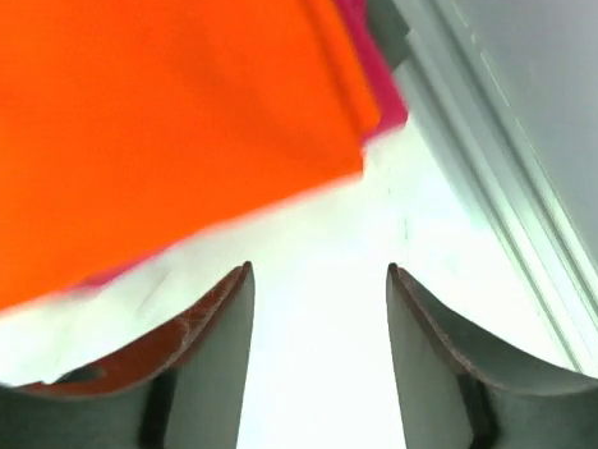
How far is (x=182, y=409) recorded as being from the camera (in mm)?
77

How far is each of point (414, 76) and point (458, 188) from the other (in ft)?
0.245

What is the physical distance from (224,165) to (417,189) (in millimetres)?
121

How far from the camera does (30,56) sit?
0.252m

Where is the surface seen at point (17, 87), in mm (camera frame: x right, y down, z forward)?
(-140, -68, 252)

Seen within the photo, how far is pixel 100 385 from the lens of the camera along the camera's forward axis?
0.068 m

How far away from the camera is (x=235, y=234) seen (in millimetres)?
312

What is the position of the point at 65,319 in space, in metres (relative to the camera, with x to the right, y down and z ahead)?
(-0.146, 0.059, 0.321)

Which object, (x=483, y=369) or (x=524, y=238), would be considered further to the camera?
(x=524, y=238)

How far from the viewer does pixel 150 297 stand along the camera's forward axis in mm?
317

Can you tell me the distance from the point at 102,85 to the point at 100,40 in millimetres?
23

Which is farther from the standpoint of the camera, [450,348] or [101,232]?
[101,232]

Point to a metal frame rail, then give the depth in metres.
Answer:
(493, 170), 0.301 metres

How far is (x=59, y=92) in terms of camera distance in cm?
25.1

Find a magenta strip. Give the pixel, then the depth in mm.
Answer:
(386, 106), 274 mm

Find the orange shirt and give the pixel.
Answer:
(123, 94)

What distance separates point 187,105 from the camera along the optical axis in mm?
250

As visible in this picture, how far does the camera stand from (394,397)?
30.4cm

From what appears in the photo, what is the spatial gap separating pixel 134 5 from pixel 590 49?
22.2cm

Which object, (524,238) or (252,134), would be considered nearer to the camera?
(252,134)
